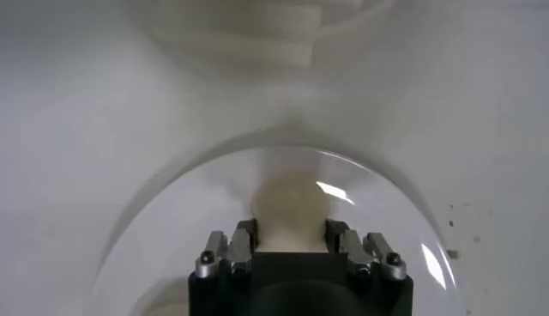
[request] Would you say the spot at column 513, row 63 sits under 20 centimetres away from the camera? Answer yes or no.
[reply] No
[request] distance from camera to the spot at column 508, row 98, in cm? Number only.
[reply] 32.1
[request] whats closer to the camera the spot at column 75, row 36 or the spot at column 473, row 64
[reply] spot at column 75, row 36
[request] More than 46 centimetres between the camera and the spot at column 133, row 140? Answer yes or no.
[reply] No
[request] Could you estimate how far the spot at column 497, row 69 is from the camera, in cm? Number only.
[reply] 32.5
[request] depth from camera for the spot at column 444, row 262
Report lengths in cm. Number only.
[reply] 27.8
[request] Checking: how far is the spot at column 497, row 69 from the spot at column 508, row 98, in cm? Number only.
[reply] 3.6
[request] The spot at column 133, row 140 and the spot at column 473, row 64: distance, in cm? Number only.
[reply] 38.0
